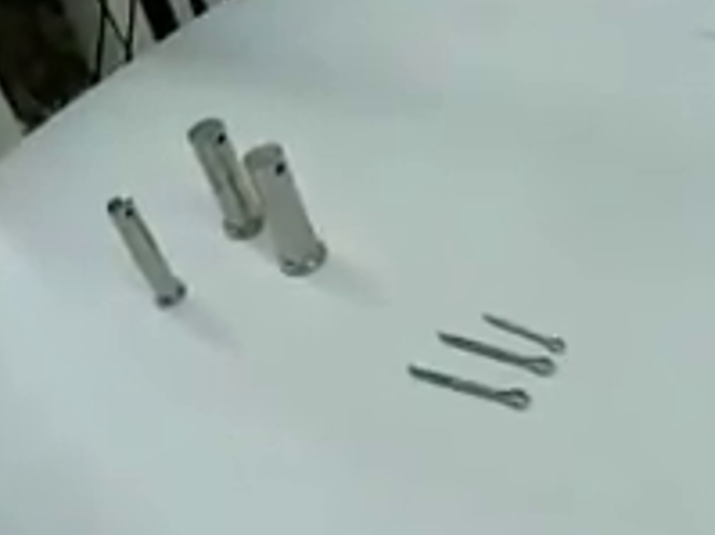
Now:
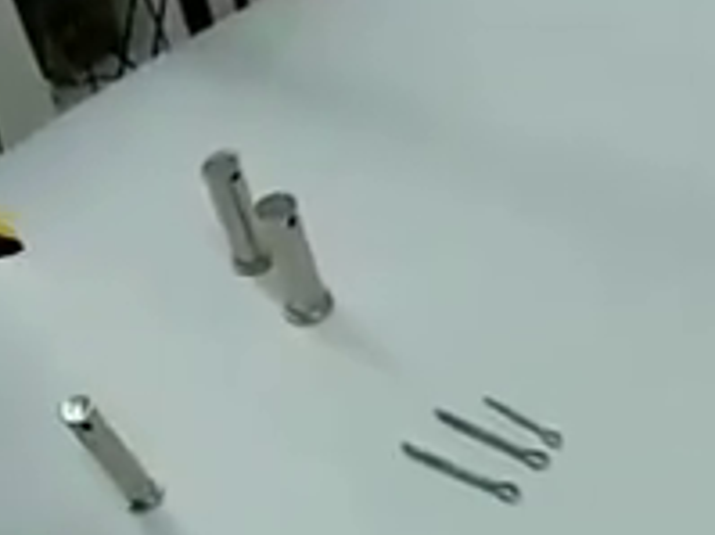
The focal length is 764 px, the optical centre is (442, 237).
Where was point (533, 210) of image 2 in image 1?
[511, 148]
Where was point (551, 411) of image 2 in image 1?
[549, 321]
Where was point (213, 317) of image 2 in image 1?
[208, 281]
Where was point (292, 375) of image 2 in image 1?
[292, 322]
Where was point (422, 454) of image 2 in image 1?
[428, 374]
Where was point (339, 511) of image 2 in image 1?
[354, 438]
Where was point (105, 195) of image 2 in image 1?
[94, 188]
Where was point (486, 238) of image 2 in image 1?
[469, 177]
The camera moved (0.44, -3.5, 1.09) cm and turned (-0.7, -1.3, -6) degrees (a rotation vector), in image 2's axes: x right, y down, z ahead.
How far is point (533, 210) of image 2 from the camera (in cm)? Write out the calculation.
In image 1: (511, 148)
Lens distortion: small
With the camera's turn undone = (511, 148) rotated by (0.7, 1.3, 6) degrees = (538, 147)
Shift in y = 147 - 210 = -63 px
Pixels from centre = 147 - 237 = -90 px
Depth = (focal length * move down - pixels from centre * move ahead) / shift = (764 * (-3.5) - (-90) * 1.09) / (-63) = (-2674 - (-98.1)) / (-63) = -2575.9 / (-63) = 40.9 cm
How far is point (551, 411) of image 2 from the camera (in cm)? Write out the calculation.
In image 1: (549, 321)
Lens distortion: small
With the camera's turn undone = (549, 321) rotated by (0.7, 1.3, 6) degrees = (558, 323)
Shift in y = 323 - 411 = -88 px
Pixels from centre = 323 - 237 = 86 px
Depth = (focal length * move down - pixels from centre * move ahead) / shift = (764 * (-3.5) - 86 * 1.09) / (-88) = (-2674 - 93.74) / (-88) = -2767.74 / (-88) = 31.5 cm
